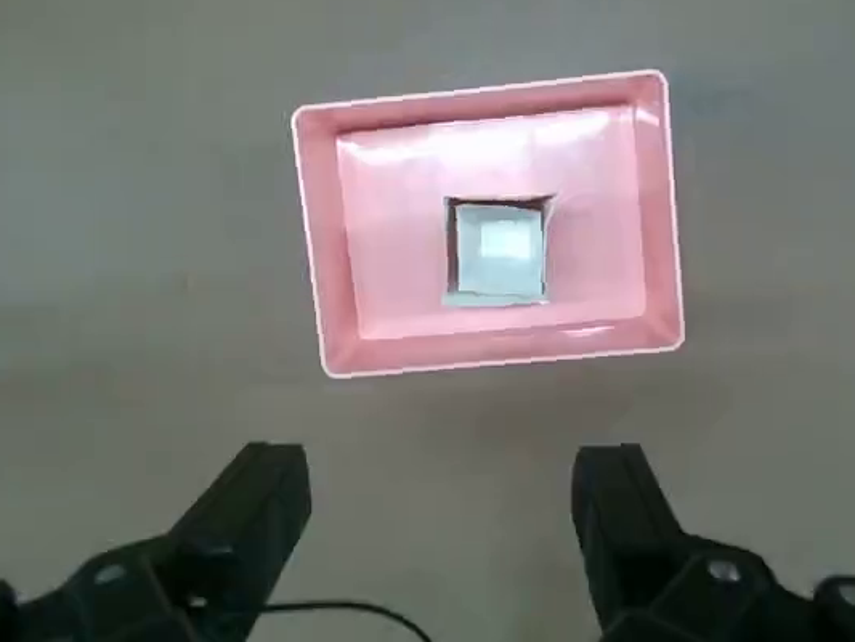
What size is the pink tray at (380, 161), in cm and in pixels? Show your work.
Physical size ≈ 32.2 cm
Edge pixels: (308, 242), (673, 209)
Apparent size = √((673 - 308)² + (242 - 209)²) = 366 px
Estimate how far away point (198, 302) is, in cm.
65.5
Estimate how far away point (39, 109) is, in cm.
64.0
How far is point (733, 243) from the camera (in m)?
0.626
